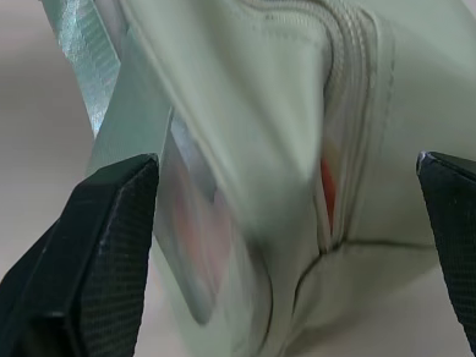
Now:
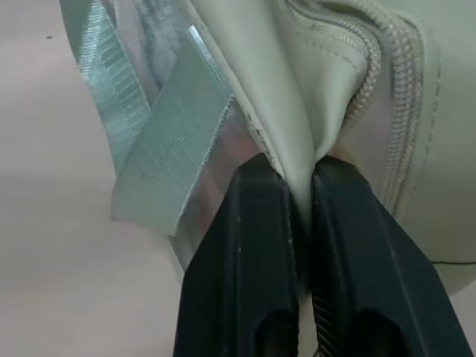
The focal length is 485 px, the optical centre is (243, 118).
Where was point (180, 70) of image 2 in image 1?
[138, 65]
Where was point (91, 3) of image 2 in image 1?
out of view
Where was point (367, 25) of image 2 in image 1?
moved
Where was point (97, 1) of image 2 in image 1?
out of view
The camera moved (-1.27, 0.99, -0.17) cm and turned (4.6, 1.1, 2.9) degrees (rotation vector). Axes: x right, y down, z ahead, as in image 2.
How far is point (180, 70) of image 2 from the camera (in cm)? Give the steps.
Match in image 1: (138, 65)
Lens distortion: small
Corrected for the turn = (138, 65) rotated by (-4.6, -1.1, -2.9) degrees = (127, 110)
Shift in x = 127 - 180 = -53 px
Pixels from centre = 127 - 243 = -116 px
Depth = (focal length * move right - pixels from centre * move ahead) / shift = (485 * (-1.27) - (-116) * (-0.17)) / (-53) = (-615.95 - 19.72) / (-53) = -635.67 / (-53) = 12.0 cm
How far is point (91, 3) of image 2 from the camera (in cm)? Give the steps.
Match in image 1: out of view, so can't triangulate
Depth ~ 18.5 cm
